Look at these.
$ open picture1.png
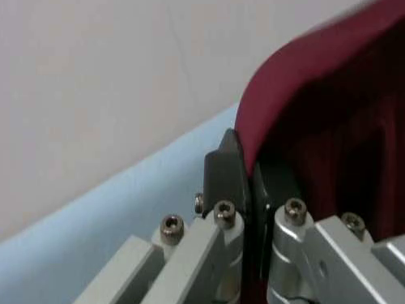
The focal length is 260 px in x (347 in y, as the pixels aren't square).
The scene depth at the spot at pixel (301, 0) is 25.5 inches.
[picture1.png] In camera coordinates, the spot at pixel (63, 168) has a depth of 23.2 inches.
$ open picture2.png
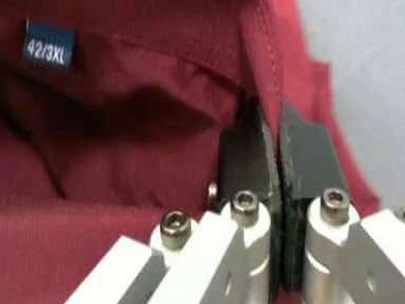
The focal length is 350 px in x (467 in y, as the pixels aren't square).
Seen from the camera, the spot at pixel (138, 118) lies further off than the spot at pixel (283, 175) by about 2.9 inches.
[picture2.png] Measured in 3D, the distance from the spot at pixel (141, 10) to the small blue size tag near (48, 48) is 2.2 inches.
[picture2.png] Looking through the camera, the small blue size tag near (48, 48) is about 6.2 inches away.
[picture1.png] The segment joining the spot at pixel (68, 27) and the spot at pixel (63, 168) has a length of 8.9 inches.
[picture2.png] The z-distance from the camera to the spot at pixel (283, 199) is 3.9 inches.
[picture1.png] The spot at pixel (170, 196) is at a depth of 20.1 inches.
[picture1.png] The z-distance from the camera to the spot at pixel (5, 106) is 21.4 inches.
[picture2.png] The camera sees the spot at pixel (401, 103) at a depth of 11.6 inches.
